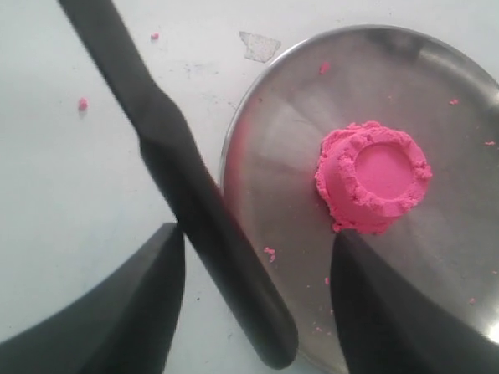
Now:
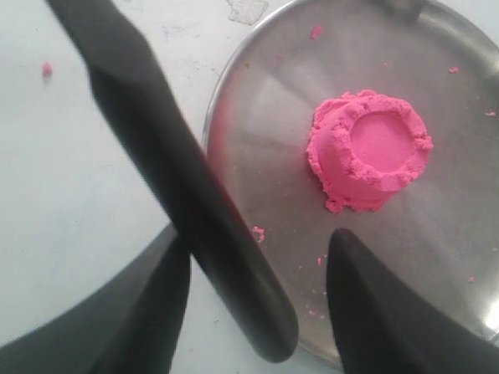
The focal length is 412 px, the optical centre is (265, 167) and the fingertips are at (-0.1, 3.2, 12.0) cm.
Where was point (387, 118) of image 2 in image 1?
[389, 149]
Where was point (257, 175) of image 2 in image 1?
[269, 199]
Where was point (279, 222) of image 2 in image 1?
[289, 244]
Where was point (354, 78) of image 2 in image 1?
[361, 109]
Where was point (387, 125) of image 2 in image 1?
[389, 155]
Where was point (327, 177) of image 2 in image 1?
[334, 202]
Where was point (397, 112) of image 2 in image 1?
[398, 143]
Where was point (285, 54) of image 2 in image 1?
[295, 89]
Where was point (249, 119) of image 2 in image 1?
[262, 147]
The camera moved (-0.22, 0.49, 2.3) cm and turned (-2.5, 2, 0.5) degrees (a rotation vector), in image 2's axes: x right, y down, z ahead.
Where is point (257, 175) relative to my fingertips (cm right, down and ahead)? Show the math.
In image 1: (269, 199)
Lens distortion: small
With the camera's turn undone = (269, 199) rotated by (2.5, -2, -0.5) degrees = (255, 181)
Shift in y = 181 - 175 = 6 px, too small to triangulate
Estimated depth ≈ 24.9 cm
Right of the camera = (x - centre x) × depth / focal length = (257 - 265) × 24.9 / 412 = -0.5 cm
Down from the camera = (y - centre y) × depth / focal length = (175 - 167) × 24.9 / 412 = 0.5 cm
Offset = (right, down, depth) - fingertips = (-0.5, 0.5, 24.9) - (-0.1, 3.2, 12.0) = (-0.4, -2.7, 12.9) cm
Would closing now pinch that exact spot? no
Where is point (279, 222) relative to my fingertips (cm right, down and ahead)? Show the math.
In image 1: (289, 244)
Lens distortion: small
With the camera's turn undone = (289, 244) rotated by (2.5, -2, -0.5) degrees = (275, 225)
Shift in x = 275 - 279 = -4 px, too small to triangulate
Estimated depth ≈ 24.5 cm
Right of the camera = (x - centre x) × depth / focal length = (279 - 265) × 24.5 / 412 = 0.8 cm
Down from the camera = (y - centre y) × depth / focal length = (222 - 167) × 24.5 / 412 = 3.3 cm
Offset = (right, down, depth) - fingertips = (0.8, 3.3, 24.5) - (-0.1, 3.2, 12.0) = (0.9, 0.1, 12.5) cm
Would closing now pinch that exact spot? no
